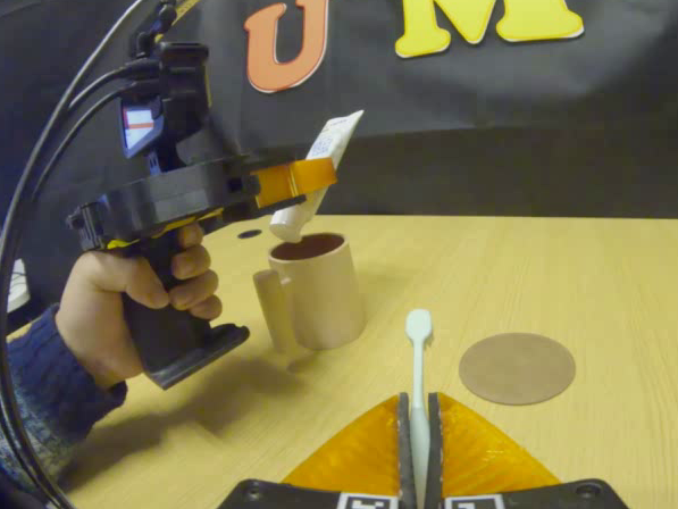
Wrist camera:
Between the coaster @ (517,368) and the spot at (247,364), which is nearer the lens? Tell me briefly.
The coaster @ (517,368), by the look of it.
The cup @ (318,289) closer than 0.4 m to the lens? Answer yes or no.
yes
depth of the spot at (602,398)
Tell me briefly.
Depth: 0.181 m.
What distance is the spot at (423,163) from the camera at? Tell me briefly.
Estimated at 0.646 m.
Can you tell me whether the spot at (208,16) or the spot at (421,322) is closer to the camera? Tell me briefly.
The spot at (421,322) is nearer.
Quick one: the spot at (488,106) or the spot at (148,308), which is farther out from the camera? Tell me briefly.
The spot at (488,106) is more distant.
